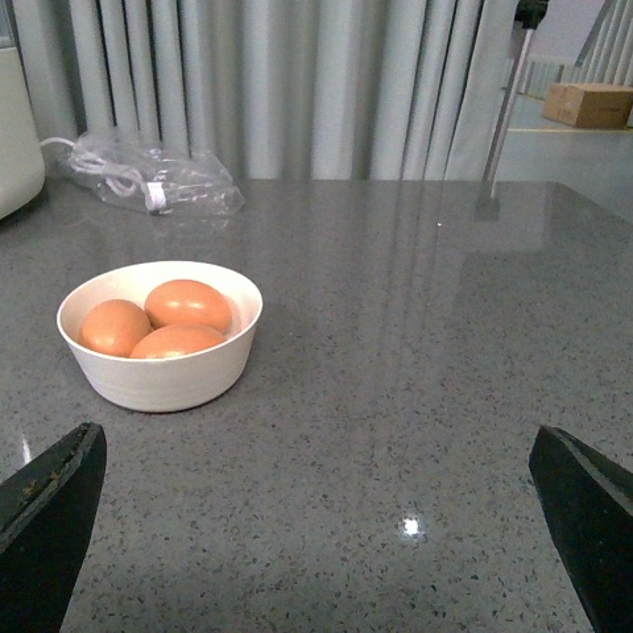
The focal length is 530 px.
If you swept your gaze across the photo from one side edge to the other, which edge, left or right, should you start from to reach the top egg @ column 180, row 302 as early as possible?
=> left
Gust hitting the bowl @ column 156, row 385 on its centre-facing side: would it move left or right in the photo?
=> left
